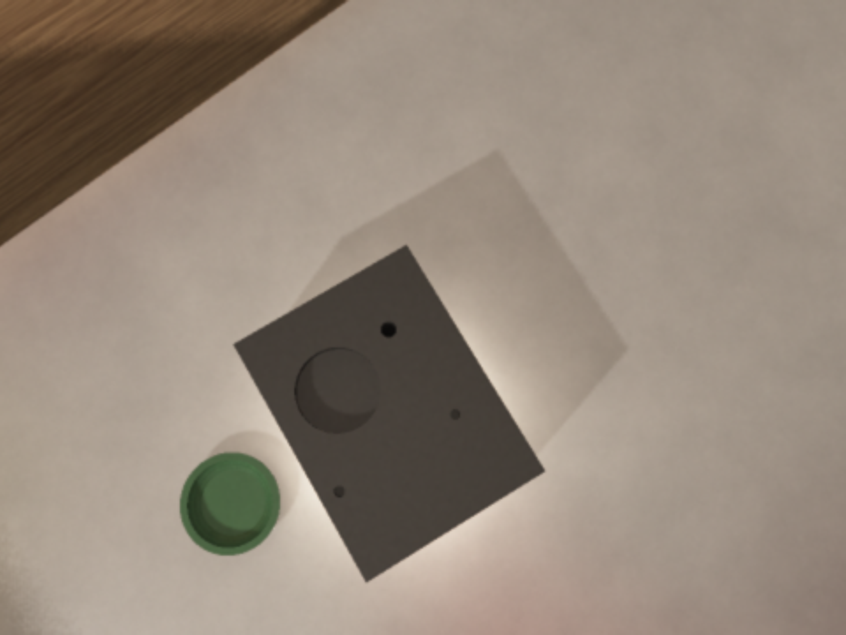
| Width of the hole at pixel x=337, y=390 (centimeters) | 5.0 |
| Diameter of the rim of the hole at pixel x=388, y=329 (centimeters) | 1.0 |
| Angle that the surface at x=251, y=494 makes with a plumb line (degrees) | 90 |
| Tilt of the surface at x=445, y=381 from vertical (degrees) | 90 |
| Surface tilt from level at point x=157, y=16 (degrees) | 90 |
